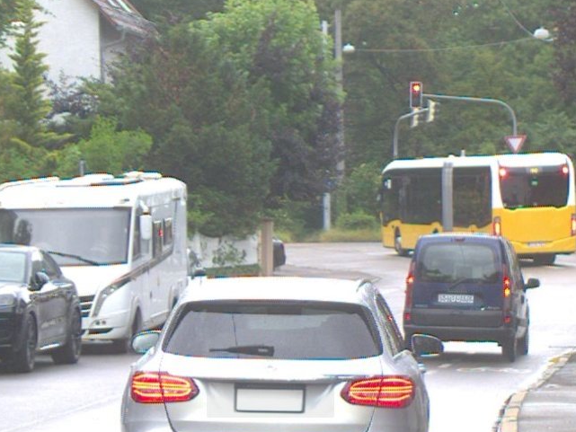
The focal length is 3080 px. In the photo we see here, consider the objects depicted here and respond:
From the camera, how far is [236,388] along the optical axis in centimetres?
1659

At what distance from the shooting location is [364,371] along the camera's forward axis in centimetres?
1660

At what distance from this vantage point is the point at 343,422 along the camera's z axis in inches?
651

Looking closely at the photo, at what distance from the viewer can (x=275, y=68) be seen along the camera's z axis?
257 ft

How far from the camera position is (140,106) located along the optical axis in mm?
77350

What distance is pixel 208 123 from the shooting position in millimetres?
73390
